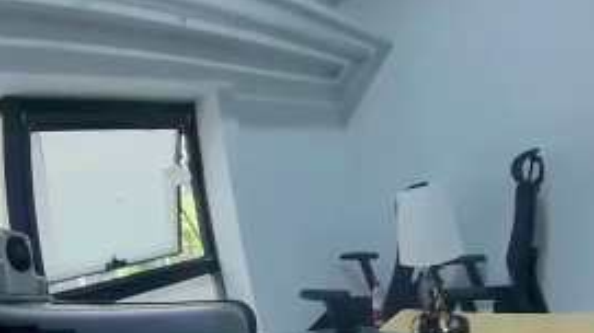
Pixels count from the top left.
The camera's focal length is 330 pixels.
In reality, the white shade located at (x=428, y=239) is 14 centimeters wide.
